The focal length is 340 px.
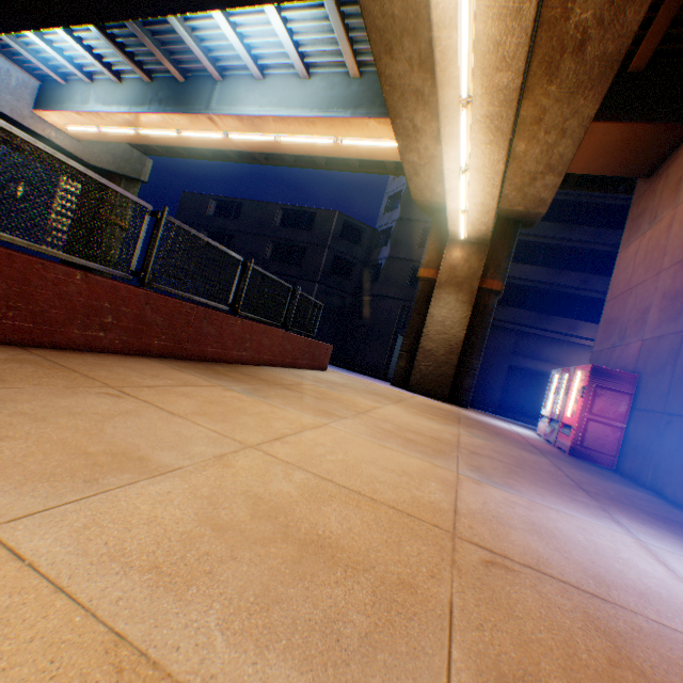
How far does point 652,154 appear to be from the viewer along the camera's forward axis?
8.52 m

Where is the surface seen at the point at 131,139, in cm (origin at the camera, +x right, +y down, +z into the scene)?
(-975, -941, 1588)

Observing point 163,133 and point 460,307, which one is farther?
point 163,133

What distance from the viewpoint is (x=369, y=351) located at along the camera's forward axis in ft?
83.5

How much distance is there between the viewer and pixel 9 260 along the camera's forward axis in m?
3.34

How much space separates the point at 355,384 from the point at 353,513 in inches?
315

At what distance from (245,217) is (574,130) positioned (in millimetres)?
27636

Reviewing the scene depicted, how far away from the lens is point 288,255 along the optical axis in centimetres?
2958

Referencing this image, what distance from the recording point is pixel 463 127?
7191mm

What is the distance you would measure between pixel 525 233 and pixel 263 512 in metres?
26.0

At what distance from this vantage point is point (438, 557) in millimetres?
1716

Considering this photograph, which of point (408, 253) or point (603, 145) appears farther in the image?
point (408, 253)

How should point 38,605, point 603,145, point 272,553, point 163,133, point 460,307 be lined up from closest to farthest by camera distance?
1. point 38,605
2. point 272,553
3. point 603,145
4. point 460,307
5. point 163,133

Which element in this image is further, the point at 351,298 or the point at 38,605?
the point at 351,298

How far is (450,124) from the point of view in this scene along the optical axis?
7.38 metres

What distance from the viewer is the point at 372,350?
25375 millimetres

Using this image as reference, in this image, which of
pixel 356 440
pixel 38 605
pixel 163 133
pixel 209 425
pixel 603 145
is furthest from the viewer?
pixel 163 133

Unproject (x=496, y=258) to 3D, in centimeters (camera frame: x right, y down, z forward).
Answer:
(588, -313, 1292)

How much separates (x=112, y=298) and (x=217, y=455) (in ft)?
10.8

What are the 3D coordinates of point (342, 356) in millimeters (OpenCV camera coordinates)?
(45, 1293, 28531)

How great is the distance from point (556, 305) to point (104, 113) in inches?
1036

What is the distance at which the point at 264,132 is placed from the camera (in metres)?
12.3

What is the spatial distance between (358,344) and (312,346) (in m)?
17.0
